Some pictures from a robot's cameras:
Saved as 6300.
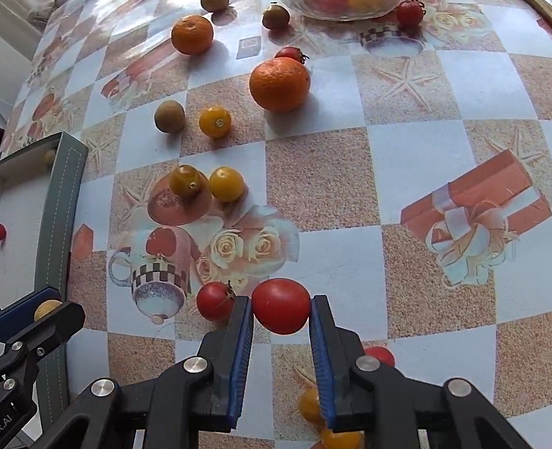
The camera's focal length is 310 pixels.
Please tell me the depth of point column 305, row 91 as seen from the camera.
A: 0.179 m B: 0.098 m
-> A
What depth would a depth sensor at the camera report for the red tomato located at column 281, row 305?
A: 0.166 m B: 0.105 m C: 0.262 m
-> B
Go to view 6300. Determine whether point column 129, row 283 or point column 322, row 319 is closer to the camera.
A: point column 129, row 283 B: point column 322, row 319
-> B
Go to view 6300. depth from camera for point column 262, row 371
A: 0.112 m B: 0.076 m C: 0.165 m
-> C
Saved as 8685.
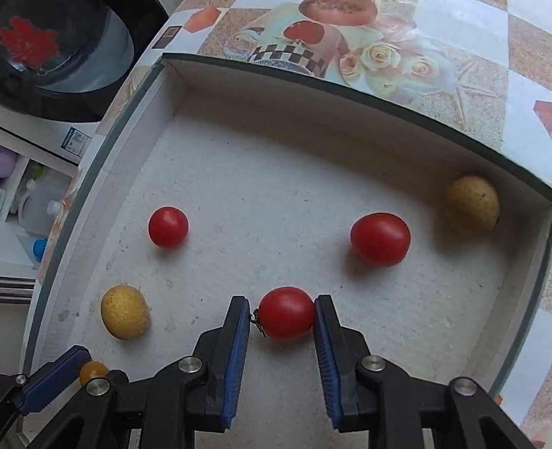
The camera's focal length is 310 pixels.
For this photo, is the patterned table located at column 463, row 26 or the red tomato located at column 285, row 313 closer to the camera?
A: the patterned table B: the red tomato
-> B
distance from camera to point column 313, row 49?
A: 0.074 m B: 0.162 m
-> B
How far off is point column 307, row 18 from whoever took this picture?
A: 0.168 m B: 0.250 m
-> A
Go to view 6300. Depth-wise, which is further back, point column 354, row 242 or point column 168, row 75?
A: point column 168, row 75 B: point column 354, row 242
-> A
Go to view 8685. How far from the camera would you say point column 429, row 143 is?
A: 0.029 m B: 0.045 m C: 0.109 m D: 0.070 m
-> C
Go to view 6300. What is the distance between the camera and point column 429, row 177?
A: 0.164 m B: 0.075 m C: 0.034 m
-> A
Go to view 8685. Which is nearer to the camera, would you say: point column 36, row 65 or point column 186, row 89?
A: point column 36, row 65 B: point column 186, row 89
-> B
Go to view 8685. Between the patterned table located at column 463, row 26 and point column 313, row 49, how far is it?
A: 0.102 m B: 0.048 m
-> A
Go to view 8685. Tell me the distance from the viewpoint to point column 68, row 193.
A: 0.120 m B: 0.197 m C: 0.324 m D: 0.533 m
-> B
